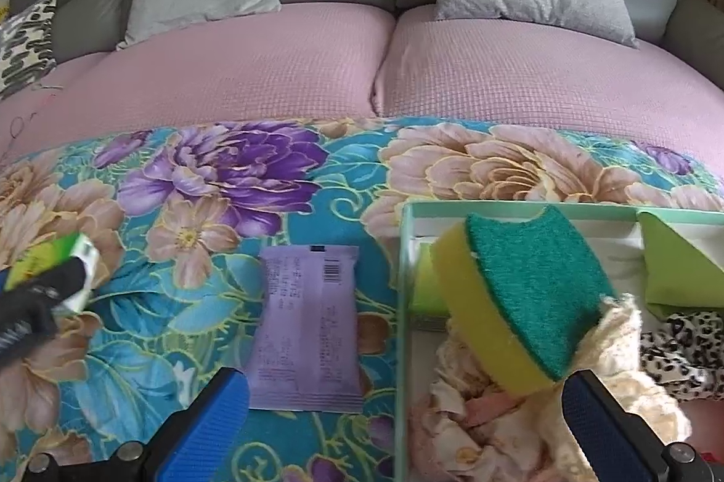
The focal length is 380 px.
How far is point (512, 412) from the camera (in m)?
0.151
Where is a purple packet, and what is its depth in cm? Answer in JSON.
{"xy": [305, 325], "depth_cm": 19.3}
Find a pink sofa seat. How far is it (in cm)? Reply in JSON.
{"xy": [272, 72], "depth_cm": 42.3}
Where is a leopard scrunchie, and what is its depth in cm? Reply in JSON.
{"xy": [697, 349], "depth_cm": 16.0}
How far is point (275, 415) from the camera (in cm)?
17.6
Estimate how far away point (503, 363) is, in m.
0.140
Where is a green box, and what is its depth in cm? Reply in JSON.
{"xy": [403, 319], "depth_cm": 18.2}
